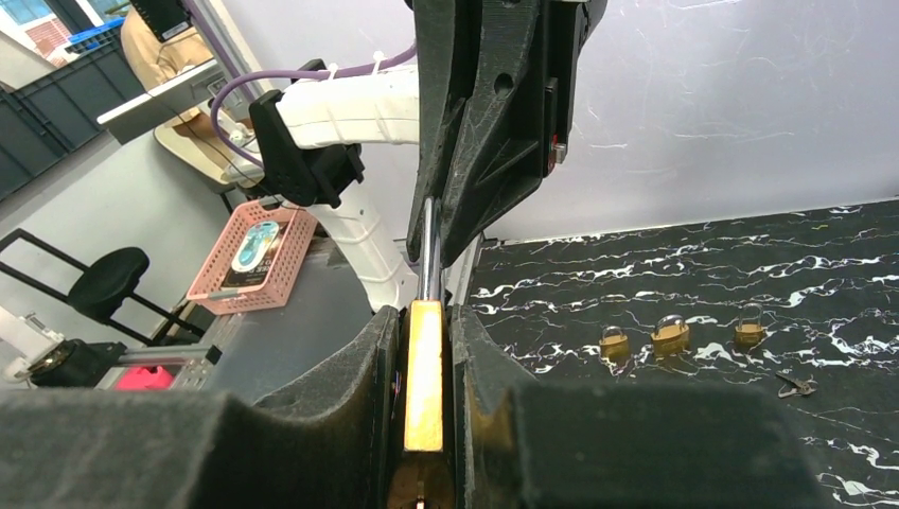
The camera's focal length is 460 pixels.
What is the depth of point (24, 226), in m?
1.837
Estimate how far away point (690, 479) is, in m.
0.030
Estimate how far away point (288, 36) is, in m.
0.728
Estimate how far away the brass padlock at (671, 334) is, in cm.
57.2
